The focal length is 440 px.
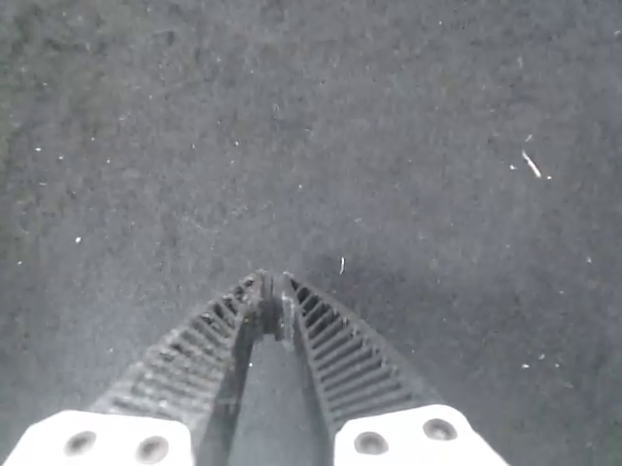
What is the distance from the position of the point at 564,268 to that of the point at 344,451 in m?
0.095

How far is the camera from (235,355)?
3.86 inches

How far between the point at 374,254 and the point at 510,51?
77 mm

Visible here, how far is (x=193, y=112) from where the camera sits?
0.468 ft

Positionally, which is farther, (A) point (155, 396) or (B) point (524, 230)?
(B) point (524, 230)

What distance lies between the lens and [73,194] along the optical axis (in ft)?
0.470

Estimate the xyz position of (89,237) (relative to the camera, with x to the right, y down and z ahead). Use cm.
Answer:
(-7.5, 0.1, 14.2)

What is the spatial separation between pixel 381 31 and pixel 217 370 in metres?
0.114

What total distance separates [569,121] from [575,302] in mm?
55

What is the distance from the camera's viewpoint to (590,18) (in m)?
0.139

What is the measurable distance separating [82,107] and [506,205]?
0.460 ft

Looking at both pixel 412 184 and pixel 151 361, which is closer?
pixel 151 361

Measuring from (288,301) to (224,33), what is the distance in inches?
3.61

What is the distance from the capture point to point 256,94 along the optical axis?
142 millimetres

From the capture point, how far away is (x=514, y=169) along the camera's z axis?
0.136 m

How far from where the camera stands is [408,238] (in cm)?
13.6

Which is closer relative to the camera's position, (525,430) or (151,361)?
(151,361)

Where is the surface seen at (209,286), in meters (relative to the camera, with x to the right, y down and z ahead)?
(-0.035, 0.017, 0.138)

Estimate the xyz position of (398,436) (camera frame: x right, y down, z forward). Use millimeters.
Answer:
(13, 34, 74)

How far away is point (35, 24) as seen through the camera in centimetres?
14.9

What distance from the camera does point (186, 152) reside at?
5.58 inches
